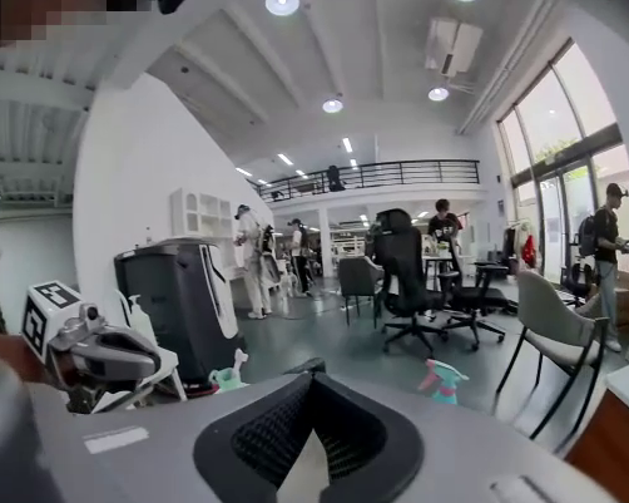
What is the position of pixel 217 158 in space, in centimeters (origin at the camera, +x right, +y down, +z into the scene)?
(-175.9, -174.7, 316.6)

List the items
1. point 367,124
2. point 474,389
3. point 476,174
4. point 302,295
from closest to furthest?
1. point 474,389
2. point 302,295
3. point 476,174
4. point 367,124

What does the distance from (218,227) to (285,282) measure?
1718 mm

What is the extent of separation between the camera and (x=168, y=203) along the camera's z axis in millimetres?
2191

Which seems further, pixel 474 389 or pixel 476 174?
pixel 476 174

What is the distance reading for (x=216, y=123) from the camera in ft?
19.561

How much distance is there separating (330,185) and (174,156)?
483.9 cm

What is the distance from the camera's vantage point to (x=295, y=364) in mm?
1389

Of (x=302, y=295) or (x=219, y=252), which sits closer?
(x=219, y=252)

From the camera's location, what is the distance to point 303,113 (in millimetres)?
6061

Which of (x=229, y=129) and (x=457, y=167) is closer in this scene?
(x=457, y=167)

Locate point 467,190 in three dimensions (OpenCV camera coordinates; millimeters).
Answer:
(4534, -1974, 4727)

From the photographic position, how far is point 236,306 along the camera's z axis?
3.175 m

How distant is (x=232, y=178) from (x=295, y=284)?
250.3cm

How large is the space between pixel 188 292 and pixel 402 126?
280.04 inches

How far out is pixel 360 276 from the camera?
1.919 m

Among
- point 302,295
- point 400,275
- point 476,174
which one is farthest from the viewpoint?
point 476,174

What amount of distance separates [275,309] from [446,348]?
2.487m

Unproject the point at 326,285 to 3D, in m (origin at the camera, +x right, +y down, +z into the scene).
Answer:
(0.310, 0.873, 4.822)

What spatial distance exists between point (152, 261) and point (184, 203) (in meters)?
1.636

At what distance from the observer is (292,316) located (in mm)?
2600

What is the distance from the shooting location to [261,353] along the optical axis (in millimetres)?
1596

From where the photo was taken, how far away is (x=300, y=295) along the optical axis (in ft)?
12.644
